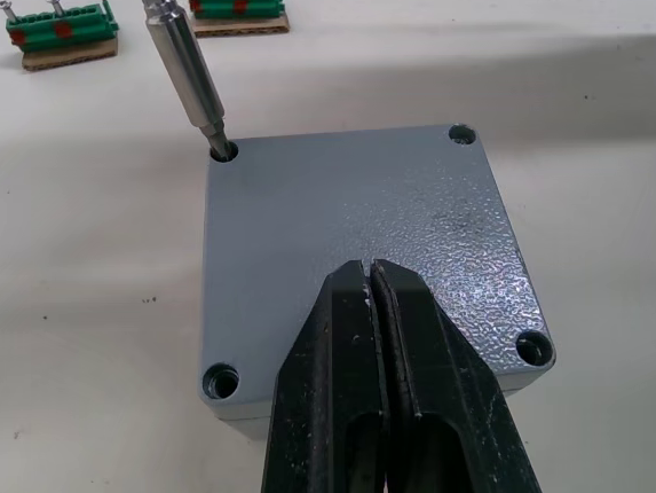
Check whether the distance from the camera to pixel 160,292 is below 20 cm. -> yes
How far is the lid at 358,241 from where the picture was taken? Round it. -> About 11 cm from the camera.
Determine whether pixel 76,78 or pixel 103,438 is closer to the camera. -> Pixel 103,438 is nearer the lens.
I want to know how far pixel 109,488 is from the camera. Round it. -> The camera is 13 cm from pixel 109,488.
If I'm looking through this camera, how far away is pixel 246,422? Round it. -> The depth is 10 cm.
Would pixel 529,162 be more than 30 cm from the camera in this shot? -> no
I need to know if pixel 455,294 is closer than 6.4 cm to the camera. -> no
